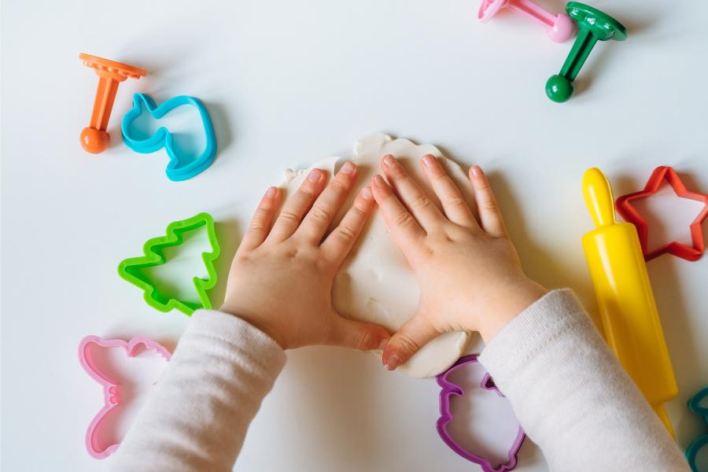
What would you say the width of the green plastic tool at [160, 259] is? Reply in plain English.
Looks like 5.8 centimeters.
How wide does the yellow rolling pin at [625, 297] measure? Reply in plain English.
Just about 3.1 centimeters.
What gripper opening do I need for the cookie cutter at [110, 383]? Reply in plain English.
7.5 centimeters wide.
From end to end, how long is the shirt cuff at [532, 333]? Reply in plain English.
Probably 6.2 centimeters.
